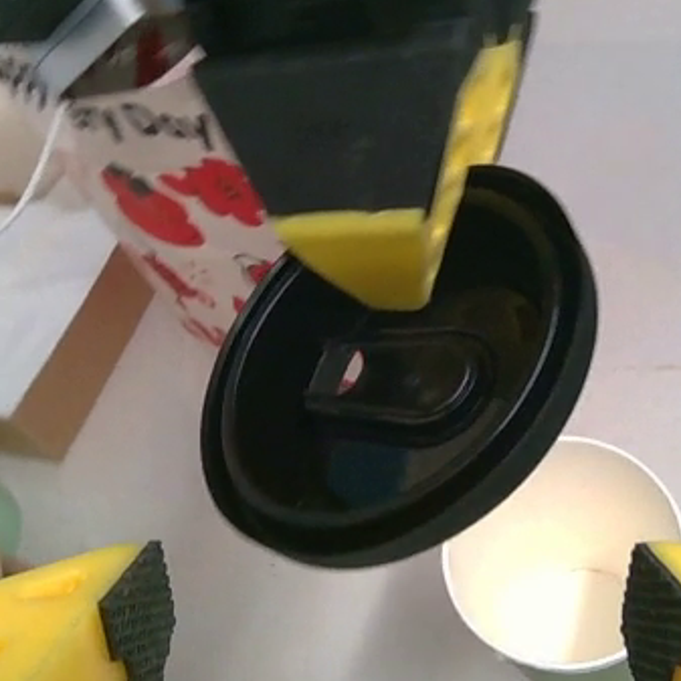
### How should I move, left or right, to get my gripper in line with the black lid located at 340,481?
Left

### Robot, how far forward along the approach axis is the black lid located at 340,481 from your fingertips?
~6.2 centimetres

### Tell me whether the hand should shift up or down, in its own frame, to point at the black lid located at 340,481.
Down

